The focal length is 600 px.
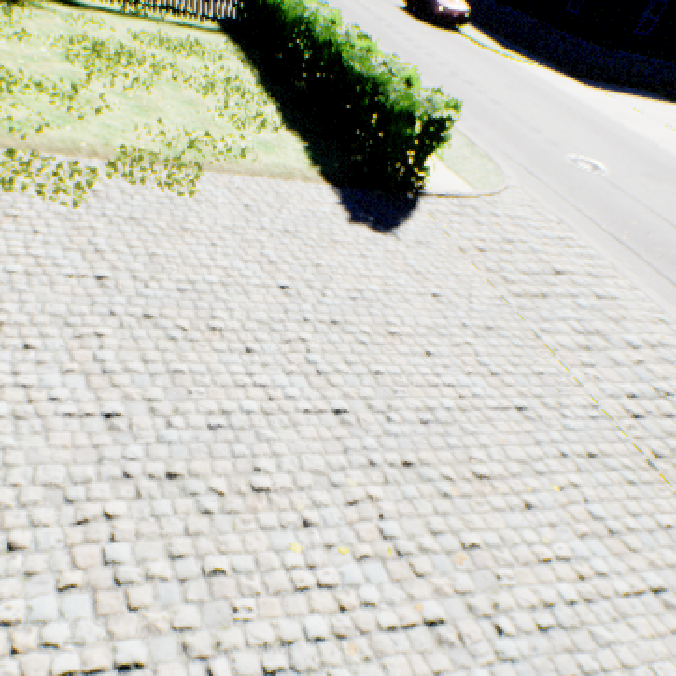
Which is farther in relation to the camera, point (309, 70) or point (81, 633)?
point (309, 70)

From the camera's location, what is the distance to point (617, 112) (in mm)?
25744

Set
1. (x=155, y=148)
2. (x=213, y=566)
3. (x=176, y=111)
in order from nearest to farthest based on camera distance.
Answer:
1. (x=213, y=566)
2. (x=155, y=148)
3. (x=176, y=111)

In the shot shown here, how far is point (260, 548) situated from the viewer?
5.01m

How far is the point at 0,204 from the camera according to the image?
822 cm

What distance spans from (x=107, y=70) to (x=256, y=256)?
8.39 m

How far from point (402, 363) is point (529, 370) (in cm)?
193

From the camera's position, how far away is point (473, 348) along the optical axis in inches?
341

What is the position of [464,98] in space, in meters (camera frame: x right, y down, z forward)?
(4.04, -7.92, 21.41)

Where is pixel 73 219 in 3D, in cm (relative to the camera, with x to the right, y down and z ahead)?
(-386, -171, 844)

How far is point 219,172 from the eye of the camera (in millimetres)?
11164

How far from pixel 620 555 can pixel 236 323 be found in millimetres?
4938

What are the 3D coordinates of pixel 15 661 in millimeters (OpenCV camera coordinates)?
(-2200, 2215, 3679)

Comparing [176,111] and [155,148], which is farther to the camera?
[176,111]

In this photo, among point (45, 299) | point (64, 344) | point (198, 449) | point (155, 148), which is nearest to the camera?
point (198, 449)

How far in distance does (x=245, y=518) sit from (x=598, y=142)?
19.7 meters

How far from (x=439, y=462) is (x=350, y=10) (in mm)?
29685

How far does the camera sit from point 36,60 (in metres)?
13.4

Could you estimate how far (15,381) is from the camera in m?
5.67

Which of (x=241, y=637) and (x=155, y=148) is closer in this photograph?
(x=241, y=637)

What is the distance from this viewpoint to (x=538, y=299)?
410 inches

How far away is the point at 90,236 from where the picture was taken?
27.0ft

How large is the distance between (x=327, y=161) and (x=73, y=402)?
8939 millimetres
